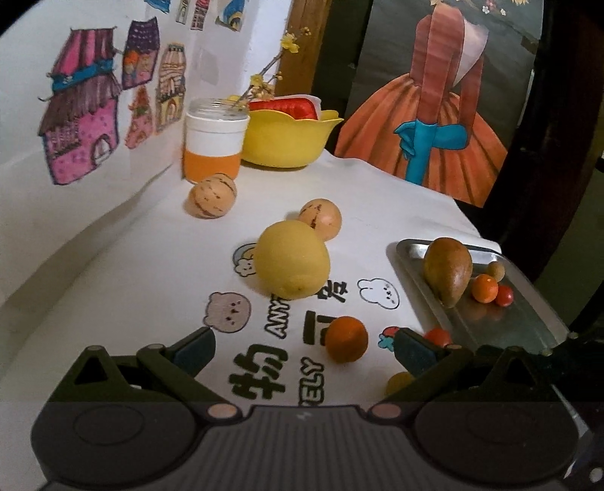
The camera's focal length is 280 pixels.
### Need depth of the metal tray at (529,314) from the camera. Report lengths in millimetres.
Somewhere near 253mm.

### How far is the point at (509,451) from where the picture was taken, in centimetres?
The point at (509,451) sits about 3.5cm away.

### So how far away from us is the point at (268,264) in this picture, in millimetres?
Around 190mm.

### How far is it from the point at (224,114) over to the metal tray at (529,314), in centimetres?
Approximately 44.6cm.

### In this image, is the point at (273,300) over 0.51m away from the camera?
No.

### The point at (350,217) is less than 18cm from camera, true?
No.

